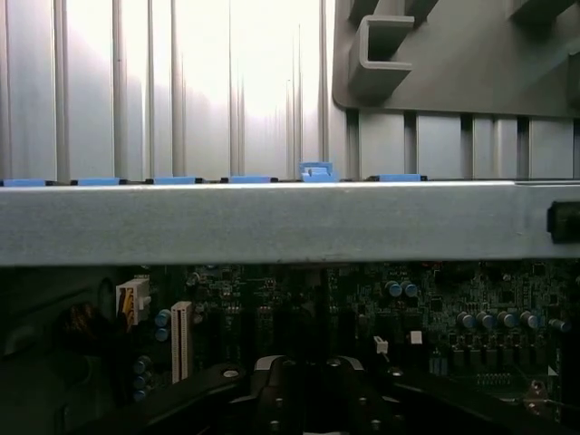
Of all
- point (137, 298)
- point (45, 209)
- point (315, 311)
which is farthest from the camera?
point (315, 311)

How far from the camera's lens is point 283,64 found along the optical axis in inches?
9.51

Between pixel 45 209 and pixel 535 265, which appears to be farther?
pixel 535 265

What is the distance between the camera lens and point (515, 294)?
0.227 metres

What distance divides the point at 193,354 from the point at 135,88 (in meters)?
0.180

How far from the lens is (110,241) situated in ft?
0.244

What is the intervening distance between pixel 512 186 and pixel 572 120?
0.768ft

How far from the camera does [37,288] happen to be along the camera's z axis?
15.1 cm

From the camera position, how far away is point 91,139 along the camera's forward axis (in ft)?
0.780

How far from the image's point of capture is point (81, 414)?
0.597 feet

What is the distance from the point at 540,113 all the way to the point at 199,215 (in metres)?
0.263

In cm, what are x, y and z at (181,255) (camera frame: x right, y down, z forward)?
(-2.2, 0.7, 7.5)

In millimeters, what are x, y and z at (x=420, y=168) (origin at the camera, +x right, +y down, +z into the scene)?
(90, -37, 244)

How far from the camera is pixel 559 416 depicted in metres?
0.229

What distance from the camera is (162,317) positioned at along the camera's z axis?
0.717 feet

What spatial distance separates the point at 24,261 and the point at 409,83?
235 mm

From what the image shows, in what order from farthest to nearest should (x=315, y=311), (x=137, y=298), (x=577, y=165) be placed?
(x=577, y=165), (x=315, y=311), (x=137, y=298)

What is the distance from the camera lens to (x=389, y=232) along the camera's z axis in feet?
0.247

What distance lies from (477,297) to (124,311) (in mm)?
212

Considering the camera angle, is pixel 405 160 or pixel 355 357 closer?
pixel 355 357

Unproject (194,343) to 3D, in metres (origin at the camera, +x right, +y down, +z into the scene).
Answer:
(-0.060, 0.077, 0.224)

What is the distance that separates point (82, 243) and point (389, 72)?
0.608 ft

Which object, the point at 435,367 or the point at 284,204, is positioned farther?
the point at 435,367
